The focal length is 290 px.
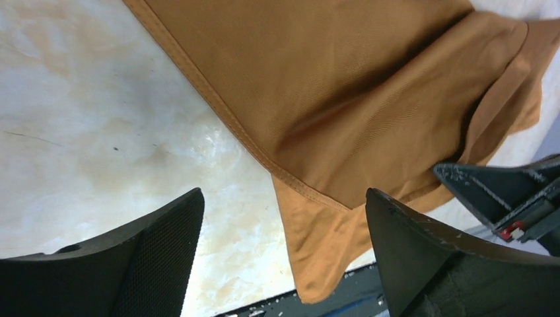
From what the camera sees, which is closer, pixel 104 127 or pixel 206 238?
pixel 104 127

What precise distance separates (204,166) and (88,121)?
66 millimetres

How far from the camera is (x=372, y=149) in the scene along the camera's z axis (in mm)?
243

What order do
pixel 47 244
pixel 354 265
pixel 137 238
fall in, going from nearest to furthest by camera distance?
pixel 137 238 < pixel 47 244 < pixel 354 265

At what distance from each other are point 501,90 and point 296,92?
26.7 cm

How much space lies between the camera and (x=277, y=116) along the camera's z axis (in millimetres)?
193

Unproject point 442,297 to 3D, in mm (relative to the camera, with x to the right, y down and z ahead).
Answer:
(42, 37, 76)

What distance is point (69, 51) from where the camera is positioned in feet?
0.399

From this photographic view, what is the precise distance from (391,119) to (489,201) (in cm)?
14.1

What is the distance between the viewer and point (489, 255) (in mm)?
64

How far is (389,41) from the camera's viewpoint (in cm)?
21.8

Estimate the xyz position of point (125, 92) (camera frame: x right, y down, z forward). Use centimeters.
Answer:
(-7.9, -3.2, 14.0)

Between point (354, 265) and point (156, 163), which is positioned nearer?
point (156, 163)

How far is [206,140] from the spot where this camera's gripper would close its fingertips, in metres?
0.061

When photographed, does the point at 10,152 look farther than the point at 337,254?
No

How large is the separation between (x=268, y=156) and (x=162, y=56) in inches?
3.50

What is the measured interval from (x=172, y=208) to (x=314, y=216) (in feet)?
0.551

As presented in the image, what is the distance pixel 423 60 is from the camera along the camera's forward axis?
0.225 m

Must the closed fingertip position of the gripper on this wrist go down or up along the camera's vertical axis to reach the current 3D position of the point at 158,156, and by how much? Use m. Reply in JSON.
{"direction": "up", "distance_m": 0.021}

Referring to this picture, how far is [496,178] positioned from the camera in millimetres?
280

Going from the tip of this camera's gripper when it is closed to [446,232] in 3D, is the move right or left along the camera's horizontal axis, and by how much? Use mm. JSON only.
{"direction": "right", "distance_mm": 50}

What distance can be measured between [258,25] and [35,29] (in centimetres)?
10.0

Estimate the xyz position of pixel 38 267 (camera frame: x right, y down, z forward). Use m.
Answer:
(-0.043, 0.019, 0.049)

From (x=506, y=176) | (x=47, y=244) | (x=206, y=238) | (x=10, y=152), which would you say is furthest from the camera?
(x=506, y=176)

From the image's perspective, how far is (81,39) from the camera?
0.122 meters

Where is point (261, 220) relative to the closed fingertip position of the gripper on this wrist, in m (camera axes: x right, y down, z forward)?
(-0.019, 0.030, 0.079)

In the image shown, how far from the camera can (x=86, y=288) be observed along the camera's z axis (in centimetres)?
6.1
